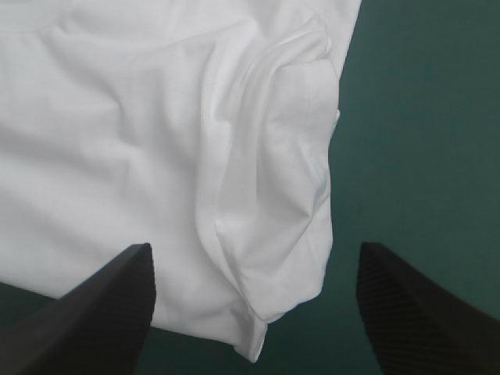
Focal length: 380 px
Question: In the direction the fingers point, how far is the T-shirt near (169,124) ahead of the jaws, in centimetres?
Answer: 16.3 cm

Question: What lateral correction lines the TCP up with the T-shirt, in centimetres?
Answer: 5.8 cm left

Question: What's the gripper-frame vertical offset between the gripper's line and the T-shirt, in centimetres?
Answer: 0.6 cm up

